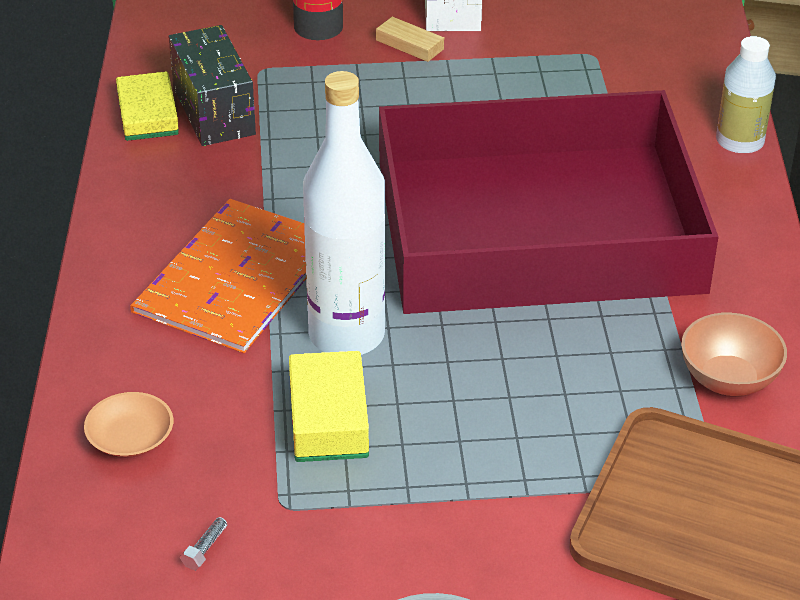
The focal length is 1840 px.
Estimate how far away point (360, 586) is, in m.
1.590
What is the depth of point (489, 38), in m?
2.225
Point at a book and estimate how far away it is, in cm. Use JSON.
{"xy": [230, 277], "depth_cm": 187.5}
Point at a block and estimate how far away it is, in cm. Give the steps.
Location: (410, 39)
Edges: (379, 26), (440, 51)
Apparent size = √((440 - 379)² + (51 - 26)²) = 66 px
Real size ≈ 8.2 cm
Depth = focal length · real size / apparent size = 1840 · 8.2 / 66 = 228.6 cm
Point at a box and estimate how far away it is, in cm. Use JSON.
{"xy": [212, 85], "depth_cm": 202.1}
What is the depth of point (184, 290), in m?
1.860
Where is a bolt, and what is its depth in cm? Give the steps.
Location: (203, 545)
Edges: (185, 566), (226, 523)
Apparent size = √((226 - 185)² + (566 - 523)²) = 59 px
Real size ≈ 5.5 cm
Depth = focal length · real size / apparent size = 1840 · 5.5 / 59 = 171.5 cm
